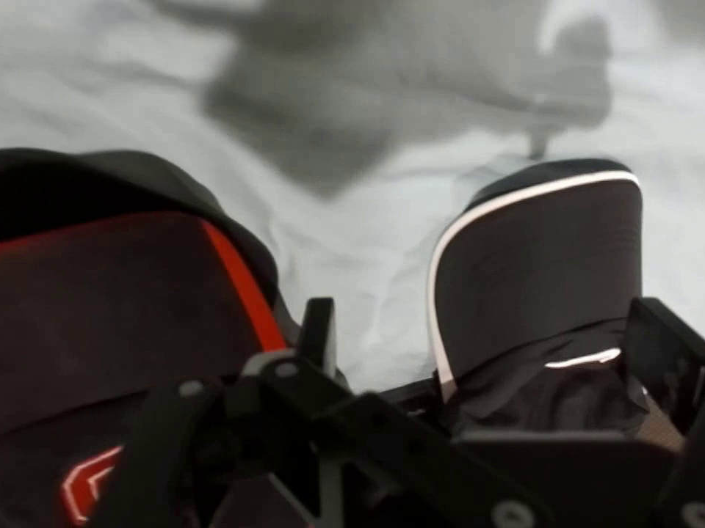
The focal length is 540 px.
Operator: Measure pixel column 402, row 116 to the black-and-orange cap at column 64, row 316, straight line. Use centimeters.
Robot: 16.1
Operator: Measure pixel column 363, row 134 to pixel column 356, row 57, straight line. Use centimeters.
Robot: 3.4
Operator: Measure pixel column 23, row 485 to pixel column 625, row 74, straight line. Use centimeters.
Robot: 30.8
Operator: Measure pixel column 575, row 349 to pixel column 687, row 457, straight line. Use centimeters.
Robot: 20.2
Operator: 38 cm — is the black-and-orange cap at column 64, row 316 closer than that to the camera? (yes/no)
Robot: yes
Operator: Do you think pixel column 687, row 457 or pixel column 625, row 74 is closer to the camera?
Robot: pixel column 687, row 457
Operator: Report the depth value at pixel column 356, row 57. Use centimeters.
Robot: 23.3
